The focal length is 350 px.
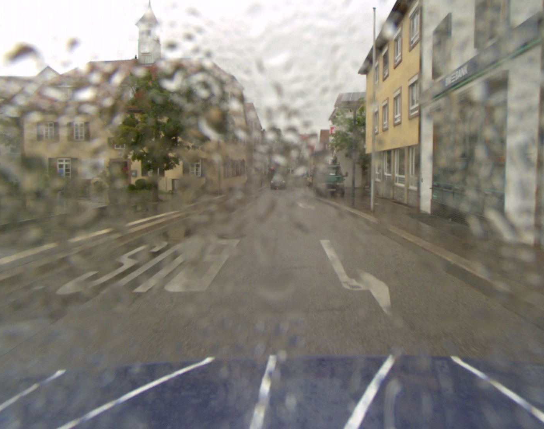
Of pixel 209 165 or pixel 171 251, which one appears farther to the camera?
pixel 209 165

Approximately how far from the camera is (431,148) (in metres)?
13.0

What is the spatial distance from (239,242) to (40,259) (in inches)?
170

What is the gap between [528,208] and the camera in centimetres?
710

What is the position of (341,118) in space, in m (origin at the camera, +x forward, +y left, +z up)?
(35.68, -7.25, 10.03)

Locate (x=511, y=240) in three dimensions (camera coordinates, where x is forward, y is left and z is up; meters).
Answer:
(7.78, -5.21, -0.54)

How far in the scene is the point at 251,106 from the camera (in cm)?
7113

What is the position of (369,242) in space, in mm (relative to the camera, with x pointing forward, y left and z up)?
(8729, -2380, -635)

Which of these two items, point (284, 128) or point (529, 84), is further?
point (284, 128)

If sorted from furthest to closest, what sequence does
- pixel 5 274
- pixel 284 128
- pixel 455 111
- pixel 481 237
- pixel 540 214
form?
pixel 284 128
pixel 455 111
pixel 481 237
pixel 540 214
pixel 5 274

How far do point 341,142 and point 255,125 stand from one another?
3841 centimetres

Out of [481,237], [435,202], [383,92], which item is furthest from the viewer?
[383,92]

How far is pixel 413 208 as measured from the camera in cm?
1609

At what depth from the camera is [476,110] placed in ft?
31.5

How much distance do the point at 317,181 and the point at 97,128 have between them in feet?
61.1

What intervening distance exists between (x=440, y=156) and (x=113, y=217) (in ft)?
41.4

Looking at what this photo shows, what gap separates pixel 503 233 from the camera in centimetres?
801

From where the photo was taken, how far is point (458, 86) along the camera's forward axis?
10.1 meters

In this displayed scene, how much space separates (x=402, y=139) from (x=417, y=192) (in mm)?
4600

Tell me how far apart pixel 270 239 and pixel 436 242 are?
13.3 ft

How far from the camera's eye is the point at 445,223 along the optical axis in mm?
11233

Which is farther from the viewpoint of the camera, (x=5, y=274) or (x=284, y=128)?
(x=284, y=128)

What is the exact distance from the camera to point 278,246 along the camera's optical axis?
8.59m
